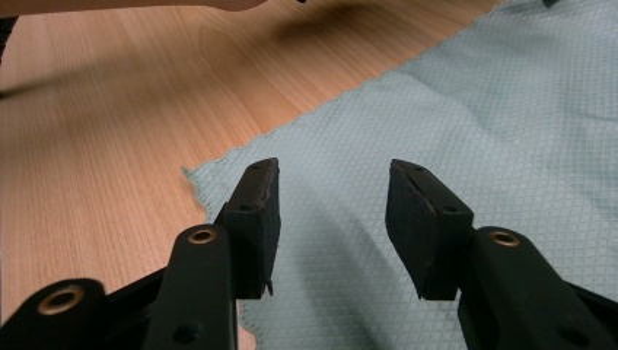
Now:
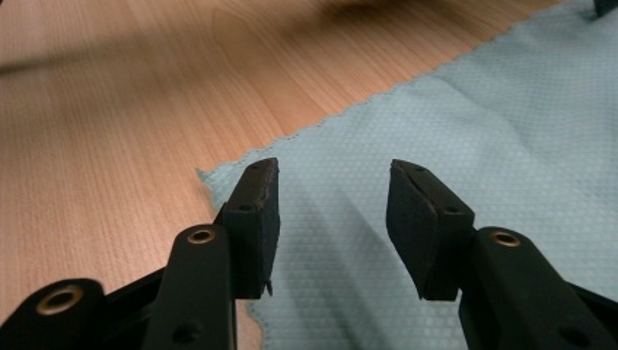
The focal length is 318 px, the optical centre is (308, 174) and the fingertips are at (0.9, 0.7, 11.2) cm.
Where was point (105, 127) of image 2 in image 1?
[105, 137]
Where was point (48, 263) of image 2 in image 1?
[56, 257]
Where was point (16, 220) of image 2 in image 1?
[28, 223]
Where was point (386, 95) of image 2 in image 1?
[356, 91]
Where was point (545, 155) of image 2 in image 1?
[502, 135]
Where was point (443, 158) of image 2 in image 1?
[406, 144]
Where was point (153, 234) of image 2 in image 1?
[146, 227]
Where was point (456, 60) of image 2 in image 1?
[422, 55]
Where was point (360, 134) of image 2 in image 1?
[331, 128]
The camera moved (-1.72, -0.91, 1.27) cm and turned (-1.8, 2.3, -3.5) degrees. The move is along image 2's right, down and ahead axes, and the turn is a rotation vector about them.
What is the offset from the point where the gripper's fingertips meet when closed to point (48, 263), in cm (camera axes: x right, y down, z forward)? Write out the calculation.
Same point in image 1: (56, 257)
Lens distortion: small
Without the rotation = (56, 257) rotated by (1.8, -2.3, 3.5) degrees = (32, 233)
Parallax in y = 233 - 263 = -30 px
Pixels from centre = 233 - 174 = 59 px
Depth = (focal length * move down - pixels from centre * move ahead) / parallax = (318 * (-0.91) - 59 * 1.27) / (-30) = (-289.38 - 74.93) / (-30) = -364.31 / (-30) = 12.1 cm
Right of the camera = (x - centre x) * depth / focal length = (48 - 308) * 12.1 / 318 = -9.9 cm
Down from the camera = (y - centre y) * depth / focal length = (263 - 174) * 12.1 / 318 = 3.4 cm
Offset = (right, down, depth) - fingertips = (-9.9, 3.4, 12.1) - (0.9, 0.7, 11.2) = (-10.8, 2.7, 0.9) cm
Is that point where the fingertips would close? no
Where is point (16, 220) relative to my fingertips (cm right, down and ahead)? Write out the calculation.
Same point in image 1: (28, 223)
Lens distortion: small
Without the rotation = (28, 223) rotated by (1.8, -2.3, 3.5) degrees = (3, 196)
Parallax in y = 196 - 220 = -24 px
Pixels from centre = 196 - 174 = 22 px
Depth = (focal length * move down - pixels from centre * move ahead) / parallax = (318 * (-0.91) - 22 * 1.27) / (-24) = (-289.38 - 27.94) / (-24) = -317.32 / (-24) = 13.2 cm
Right of the camera = (x - centre x) * depth / focal length = (16 - 308) * 13.2 / 318 = -12.1 cm
Down from the camera = (y - centre y) * depth / focal length = (220 - 174) * 13.2 / 318 = 1.9 cm
Offset = (right, down, depth) - fingertips = (-12.1, 1.9, 13.2) - (0.9, 0.7, 11.2) = (-13.0, 1.2, 2.0) cm
Is that point where the fingertips would close? no
